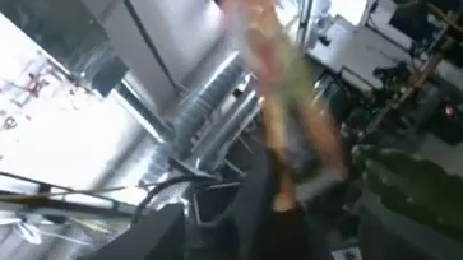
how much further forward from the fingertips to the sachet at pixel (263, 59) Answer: Approx. 3.8 centimetres.
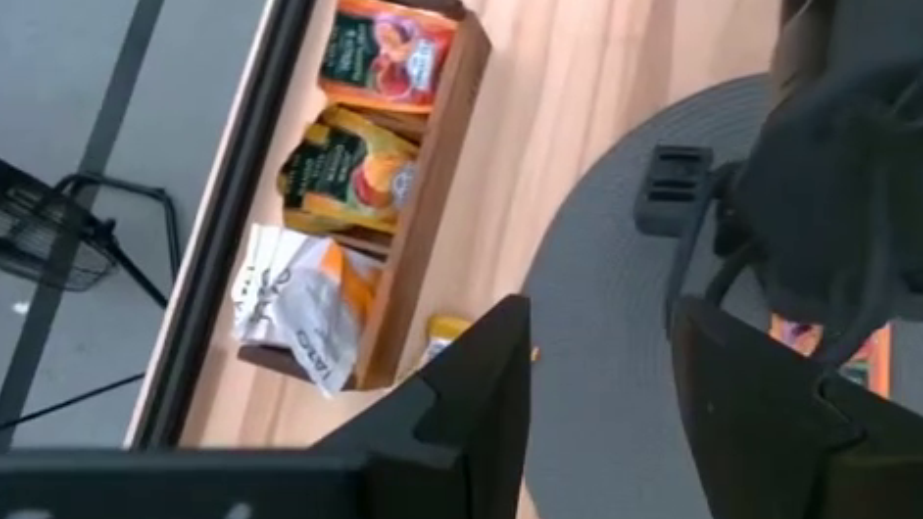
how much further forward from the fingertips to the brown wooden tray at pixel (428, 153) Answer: Approx. 27.4 centimetres.
